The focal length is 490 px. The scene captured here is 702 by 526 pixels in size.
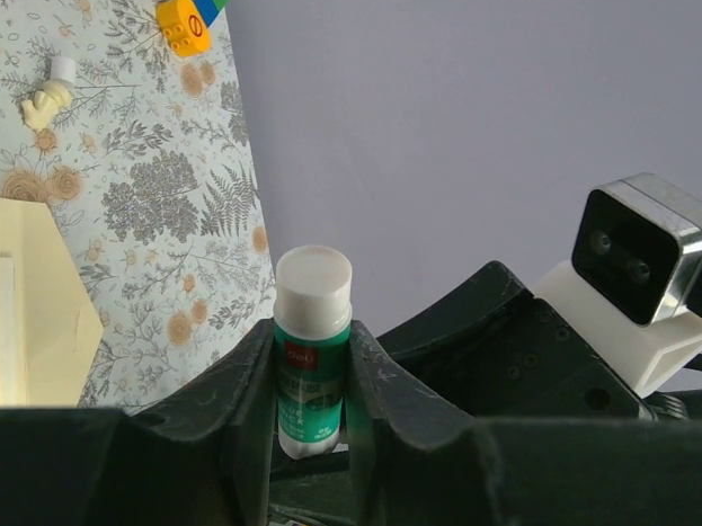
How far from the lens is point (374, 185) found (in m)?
0.70

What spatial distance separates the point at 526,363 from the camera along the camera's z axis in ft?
0.60

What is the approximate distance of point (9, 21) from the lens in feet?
1.22

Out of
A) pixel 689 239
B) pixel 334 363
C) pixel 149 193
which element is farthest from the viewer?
pixel 149 193

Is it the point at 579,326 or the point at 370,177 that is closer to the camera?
the point at 579,326

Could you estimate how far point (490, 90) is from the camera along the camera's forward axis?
24.49 inches

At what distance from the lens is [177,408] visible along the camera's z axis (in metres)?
0.08

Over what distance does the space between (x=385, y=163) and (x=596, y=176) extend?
26.4 cm

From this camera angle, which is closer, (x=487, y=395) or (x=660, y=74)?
(x=487, y=395)

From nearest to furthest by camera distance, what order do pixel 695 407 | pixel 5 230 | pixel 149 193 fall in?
pixel 695 407 → pixel 5 230 → pixel 149 193

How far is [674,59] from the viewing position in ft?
1.82

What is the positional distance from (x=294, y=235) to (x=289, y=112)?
7.38 inches

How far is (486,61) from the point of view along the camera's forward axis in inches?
24.22

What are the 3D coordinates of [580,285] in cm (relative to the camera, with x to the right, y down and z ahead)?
(9.1, 0.9, 19.8)

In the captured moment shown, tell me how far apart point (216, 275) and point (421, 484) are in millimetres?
593

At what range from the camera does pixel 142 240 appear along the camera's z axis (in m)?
0.49

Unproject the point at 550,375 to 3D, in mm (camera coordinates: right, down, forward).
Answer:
(70, 40, 176)

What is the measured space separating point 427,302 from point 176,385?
37.3 cm

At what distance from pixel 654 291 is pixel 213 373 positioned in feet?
0.50

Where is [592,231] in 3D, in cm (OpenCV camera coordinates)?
(9.1, -1.2, 19.0)

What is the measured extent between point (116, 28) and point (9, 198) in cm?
22.3

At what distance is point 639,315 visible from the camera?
17.8 cm

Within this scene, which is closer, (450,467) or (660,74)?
(450,467)
